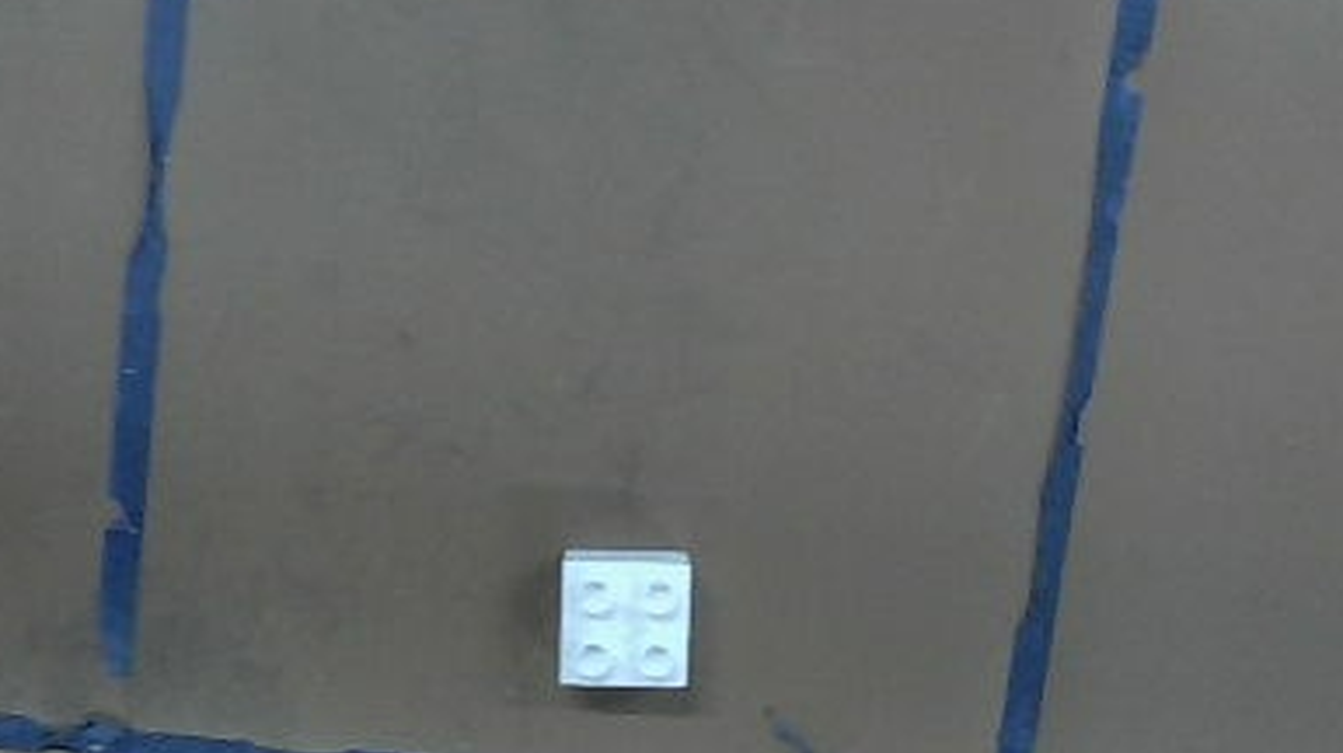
Does the white block at x=626, y=601 measure less than 2 centimeters from side to side? Write 1 for yes and 0 for no. -> 0
Say the depth of the white block at x=626, y=601. In centimeters, please. -> Depth: 39.7 centimeters.
